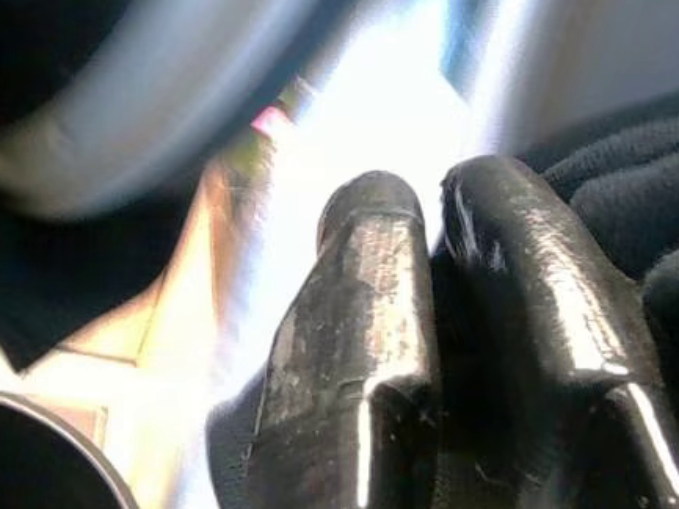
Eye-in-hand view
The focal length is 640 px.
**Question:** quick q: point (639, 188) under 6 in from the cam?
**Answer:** yes

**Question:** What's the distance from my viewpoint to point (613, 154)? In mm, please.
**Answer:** It's about 93 mm away.

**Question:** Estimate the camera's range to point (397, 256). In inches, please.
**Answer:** About 2.6 in.

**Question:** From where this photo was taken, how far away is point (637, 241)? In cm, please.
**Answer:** Roughly 7.8 cm.

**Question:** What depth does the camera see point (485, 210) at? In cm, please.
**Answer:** I'd say 7.6 cm.

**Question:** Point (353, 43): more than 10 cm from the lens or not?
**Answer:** yes

